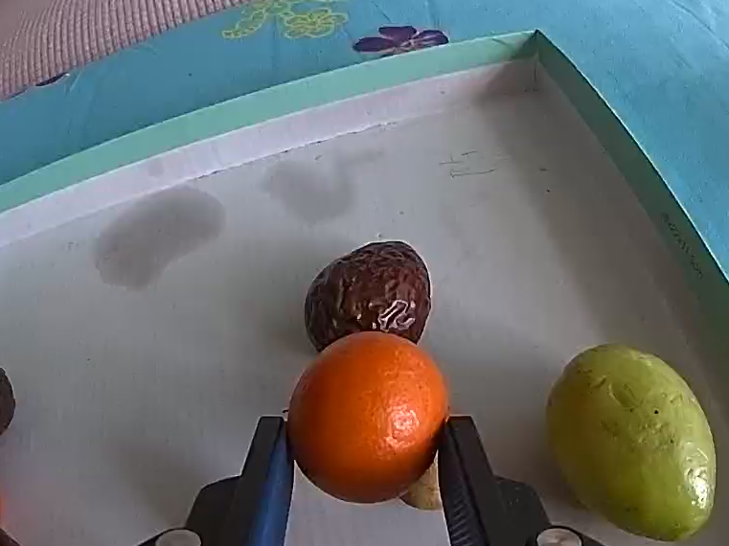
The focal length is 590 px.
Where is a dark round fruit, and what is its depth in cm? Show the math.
Position in the image: (370, 291)
Edges: (305, 299), (431, 289)
Span in pixels = sqrt((431 - 305)^2 + (299 - 289)^2) = 126 px
Physical span ≈ 3.6 cm
Depth = focal length * physical span / span in pixels = 590 * 3.6 / 126 = 16.9 cm
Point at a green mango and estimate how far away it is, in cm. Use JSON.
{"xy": [631, 442], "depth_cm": 11.7}
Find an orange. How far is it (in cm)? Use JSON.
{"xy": [368, 416], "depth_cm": 10.7}
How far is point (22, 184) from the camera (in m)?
0.233
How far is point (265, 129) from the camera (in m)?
0.240
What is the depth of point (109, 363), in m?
0.198
